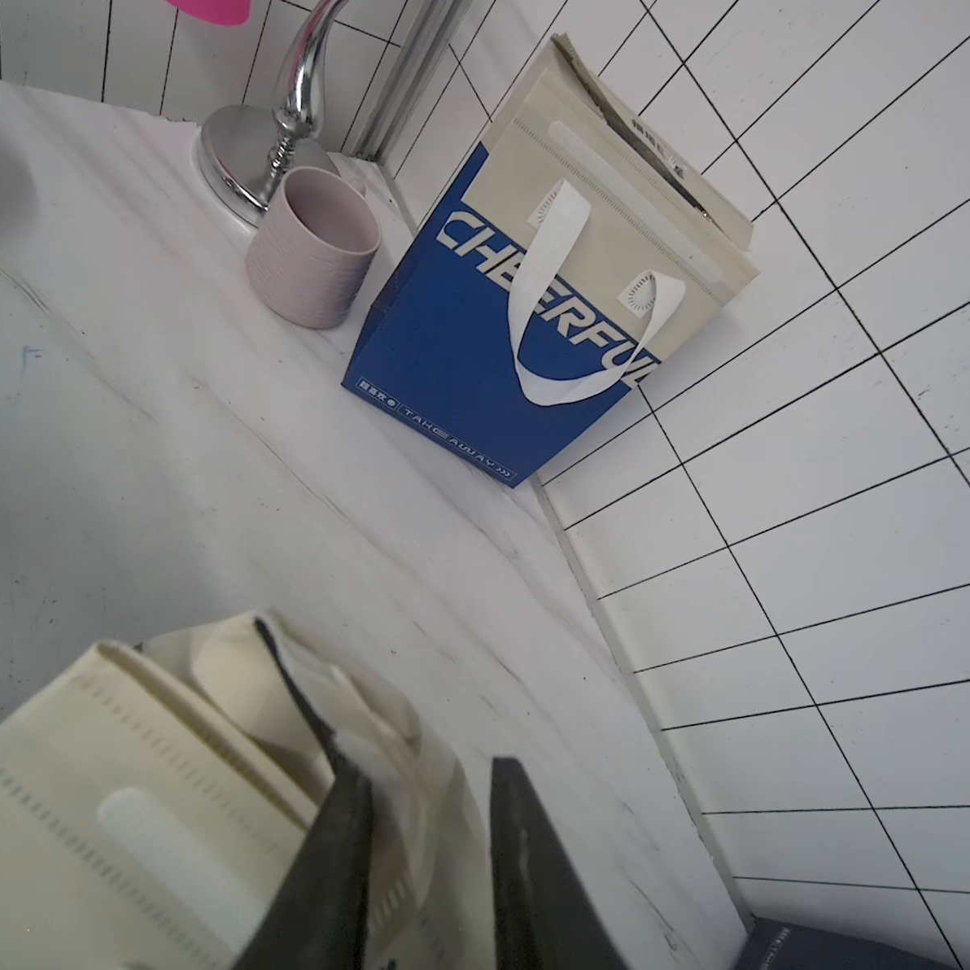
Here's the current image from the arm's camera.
**Please say whether the white handle strap seen at (547, 391) appears left or right of the mug seen at (314, 252) in the photo.**
right

**To get to the bag seen at (563, 269), must the mug seen at (314, 252) move right or left in the picture?**
right

**Would a 5cm gap between the fingers be wide enough for the mug seen at (314, 252)?**
no

